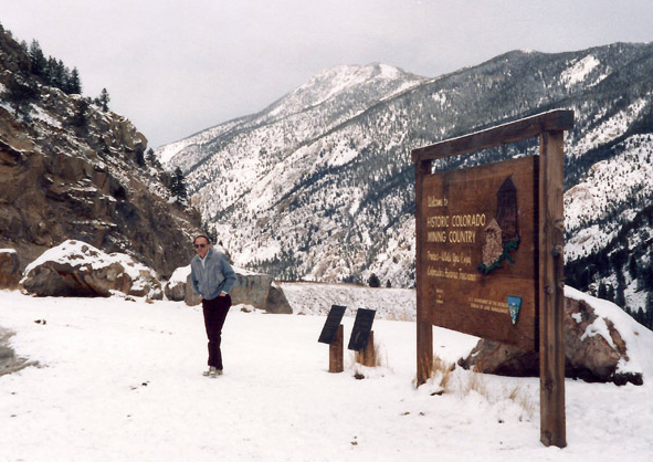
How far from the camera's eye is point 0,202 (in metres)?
22.7

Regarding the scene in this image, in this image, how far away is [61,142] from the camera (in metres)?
28.3

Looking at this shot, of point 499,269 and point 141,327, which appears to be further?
point 141,327

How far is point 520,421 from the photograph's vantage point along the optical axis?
15.7 ft

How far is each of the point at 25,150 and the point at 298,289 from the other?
59.5 ft

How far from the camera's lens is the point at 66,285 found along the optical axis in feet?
43.5

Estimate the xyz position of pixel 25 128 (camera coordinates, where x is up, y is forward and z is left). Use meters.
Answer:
(5.47, 25.87, 16.09)

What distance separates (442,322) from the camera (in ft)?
18.7

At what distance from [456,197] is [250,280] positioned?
1291cm

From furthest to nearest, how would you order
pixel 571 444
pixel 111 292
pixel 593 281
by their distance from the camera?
pixel 593 281 > pixel 111 292 > pixel 571 444

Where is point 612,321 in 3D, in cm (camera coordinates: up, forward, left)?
(-117, 629, -373)

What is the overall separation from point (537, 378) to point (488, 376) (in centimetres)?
60

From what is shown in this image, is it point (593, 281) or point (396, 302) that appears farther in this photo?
point (593, 281)

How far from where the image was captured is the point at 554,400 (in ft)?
13.5

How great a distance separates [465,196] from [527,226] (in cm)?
102

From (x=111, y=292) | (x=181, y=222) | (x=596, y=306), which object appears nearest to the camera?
(x=596, y=306)

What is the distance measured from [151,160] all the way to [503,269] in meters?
52.6

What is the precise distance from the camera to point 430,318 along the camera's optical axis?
19.6ft

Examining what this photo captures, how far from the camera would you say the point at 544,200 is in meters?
4.17

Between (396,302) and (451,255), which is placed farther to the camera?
(396,302)

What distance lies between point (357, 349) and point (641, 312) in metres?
59.0

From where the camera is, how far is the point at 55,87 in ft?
113

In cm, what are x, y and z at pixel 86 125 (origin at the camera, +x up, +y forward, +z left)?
(740, 3389, 1681)
